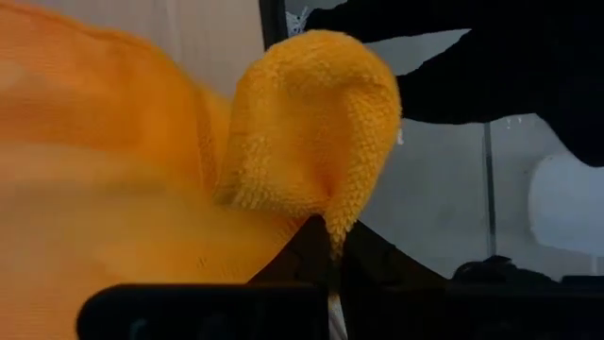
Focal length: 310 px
Prompt: In this picture, how far from the camera is point 59,112?
Response: 15 centimetres

Prompt: Can you tell how far point 35,33 is from the camera?
Response: 15 centimetres

Prompt: Is the distance from the camera to point 370,277 smaller than the distance from the camera to point 154,158? (yes/no)
Response: yes

Prompt: Find the distance between point 41,133 and the camera.
Response: 15 centimetres

Prompt: Tell me the distance from the viewpoint to point 41,119.
Response: 15 centimetres

Prompt: Please report the distance between the lens and point 256,293.
Response: 3 centimetres

